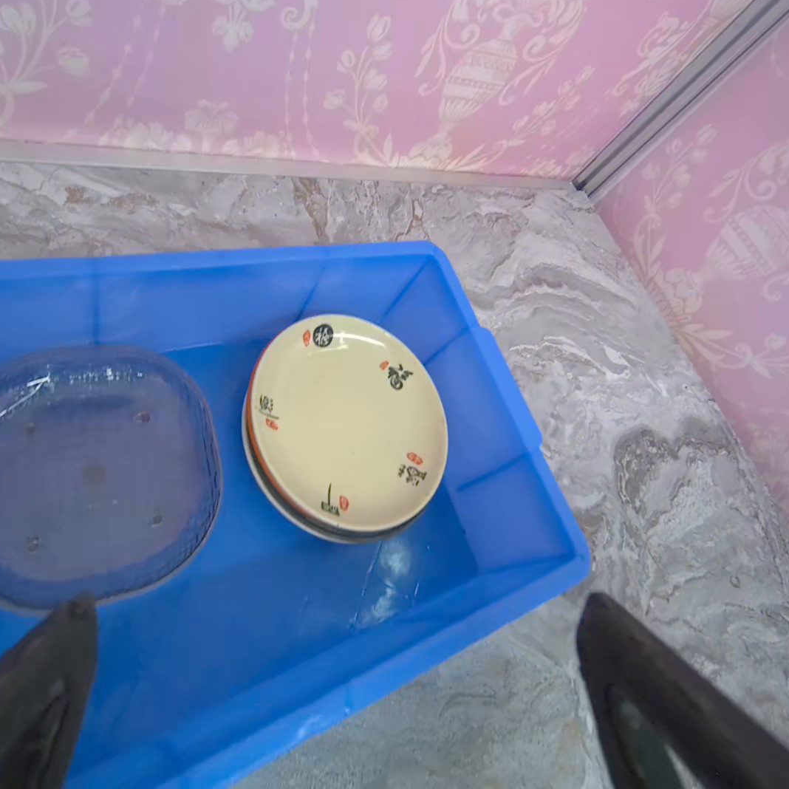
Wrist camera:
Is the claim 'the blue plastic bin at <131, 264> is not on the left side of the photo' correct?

no

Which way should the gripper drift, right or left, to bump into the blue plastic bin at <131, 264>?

left

